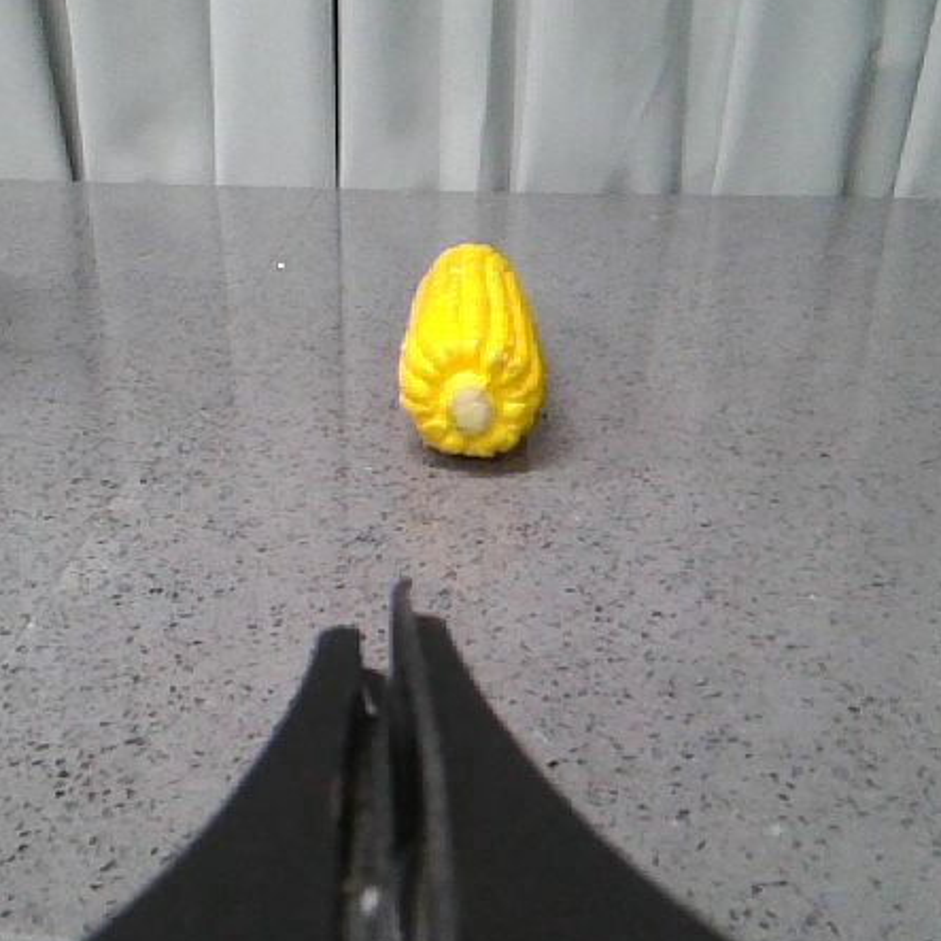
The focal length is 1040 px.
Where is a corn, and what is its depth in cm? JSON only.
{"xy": [472, 368], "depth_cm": 33.9}
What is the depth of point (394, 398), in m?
0.413
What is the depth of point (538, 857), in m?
0.070
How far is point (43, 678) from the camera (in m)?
0.256
